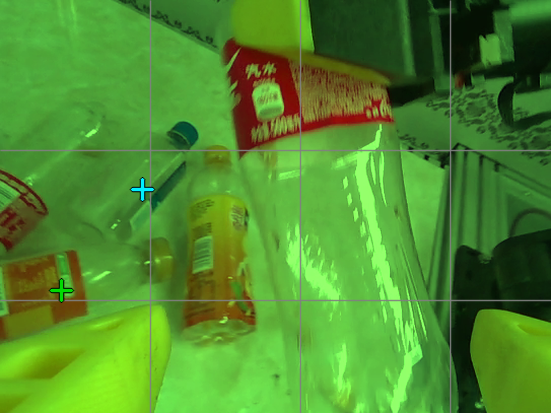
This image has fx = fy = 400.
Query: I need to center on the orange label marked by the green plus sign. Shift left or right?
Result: Left
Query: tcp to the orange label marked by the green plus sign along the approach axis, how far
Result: ~6.3 inches
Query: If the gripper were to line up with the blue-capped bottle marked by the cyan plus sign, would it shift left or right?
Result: Left
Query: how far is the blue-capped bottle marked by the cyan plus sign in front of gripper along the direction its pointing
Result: ~10.7 inches
